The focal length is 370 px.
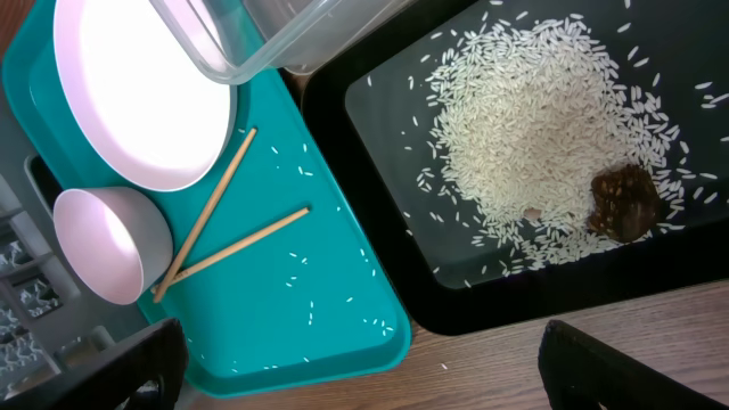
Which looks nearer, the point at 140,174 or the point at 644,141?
the point at 644,141

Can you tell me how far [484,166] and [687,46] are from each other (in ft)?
0.36

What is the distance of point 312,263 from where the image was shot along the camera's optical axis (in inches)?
12.20

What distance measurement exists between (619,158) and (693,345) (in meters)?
0.13

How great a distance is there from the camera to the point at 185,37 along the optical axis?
0.17 metres

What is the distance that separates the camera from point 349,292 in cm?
30.6

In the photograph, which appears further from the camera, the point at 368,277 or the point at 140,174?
the point at 140,174

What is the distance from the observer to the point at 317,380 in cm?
33.6

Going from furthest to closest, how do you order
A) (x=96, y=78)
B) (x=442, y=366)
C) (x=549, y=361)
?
(x=96, y=78)
(x=442, y=366)
(x=549, y=361)

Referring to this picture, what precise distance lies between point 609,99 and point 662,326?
0.479 feet

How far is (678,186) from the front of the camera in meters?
0.20

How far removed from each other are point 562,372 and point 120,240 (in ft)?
1.40

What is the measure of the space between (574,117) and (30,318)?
0.47 metres

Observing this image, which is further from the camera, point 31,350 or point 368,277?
point 31,350

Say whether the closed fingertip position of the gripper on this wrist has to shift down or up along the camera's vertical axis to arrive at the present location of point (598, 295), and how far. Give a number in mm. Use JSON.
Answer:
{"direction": "down", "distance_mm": 21}

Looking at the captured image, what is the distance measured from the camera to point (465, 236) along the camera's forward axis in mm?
253

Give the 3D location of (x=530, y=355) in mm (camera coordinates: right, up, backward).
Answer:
(123, -111, -268)

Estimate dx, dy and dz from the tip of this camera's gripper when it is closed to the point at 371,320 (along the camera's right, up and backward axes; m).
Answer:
(0.009, -0.062, -0.212)

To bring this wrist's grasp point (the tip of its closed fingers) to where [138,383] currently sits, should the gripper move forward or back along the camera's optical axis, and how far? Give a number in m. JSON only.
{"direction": "back", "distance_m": 0.019}

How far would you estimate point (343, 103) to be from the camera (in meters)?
0.25

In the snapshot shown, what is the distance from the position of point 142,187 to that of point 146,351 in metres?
0.29

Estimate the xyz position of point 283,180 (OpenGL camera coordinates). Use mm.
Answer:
(-62, 18, -294)

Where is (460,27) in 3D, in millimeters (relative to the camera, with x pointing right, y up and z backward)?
(57, 101, -212)

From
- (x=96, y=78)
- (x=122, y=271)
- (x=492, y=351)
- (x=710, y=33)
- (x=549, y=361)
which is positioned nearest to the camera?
(x=549, y=361)

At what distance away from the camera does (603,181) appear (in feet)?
0.67

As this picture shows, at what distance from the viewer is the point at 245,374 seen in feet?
1.30

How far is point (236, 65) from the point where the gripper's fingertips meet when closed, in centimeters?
13.7
